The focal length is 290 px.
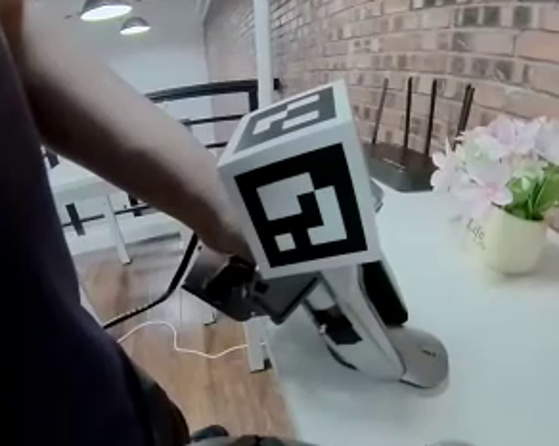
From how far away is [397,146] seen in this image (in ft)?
2.53

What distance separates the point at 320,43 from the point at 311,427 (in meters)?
1.52

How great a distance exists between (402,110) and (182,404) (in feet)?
4.10

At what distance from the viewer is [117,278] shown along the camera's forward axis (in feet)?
5.29

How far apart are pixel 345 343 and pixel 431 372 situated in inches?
3.51

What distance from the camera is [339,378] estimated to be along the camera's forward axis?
0.21m

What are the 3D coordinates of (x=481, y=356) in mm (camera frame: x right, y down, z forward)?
(191, 114, 220)

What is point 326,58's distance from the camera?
1.29 meters

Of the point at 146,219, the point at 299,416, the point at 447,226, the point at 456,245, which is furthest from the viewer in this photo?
the point at 146,219

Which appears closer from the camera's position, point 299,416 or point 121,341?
point 299,416

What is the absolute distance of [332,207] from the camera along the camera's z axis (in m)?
0.13

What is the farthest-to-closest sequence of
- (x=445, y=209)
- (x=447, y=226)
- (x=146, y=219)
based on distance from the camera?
(x=146, y=219) → (x=445, y=209) → (x=447, y=226)

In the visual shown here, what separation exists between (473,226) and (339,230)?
346mm

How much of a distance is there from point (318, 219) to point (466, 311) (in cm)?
25.2

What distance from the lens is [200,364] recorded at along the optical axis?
3.415ft

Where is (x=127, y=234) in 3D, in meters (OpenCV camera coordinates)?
(-1.124, 0.048, 2.005)

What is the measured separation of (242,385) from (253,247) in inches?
39.81

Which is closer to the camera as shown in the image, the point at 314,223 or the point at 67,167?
the point at 314,223

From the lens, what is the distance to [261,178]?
130 millimetres

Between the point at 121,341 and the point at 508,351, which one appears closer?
the point at 508,351

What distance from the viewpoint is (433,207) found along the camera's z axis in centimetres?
51.9

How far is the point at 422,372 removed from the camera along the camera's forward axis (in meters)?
0.19

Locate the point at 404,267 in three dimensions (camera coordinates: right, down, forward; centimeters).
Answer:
(15.9, 5.1, 35.0)
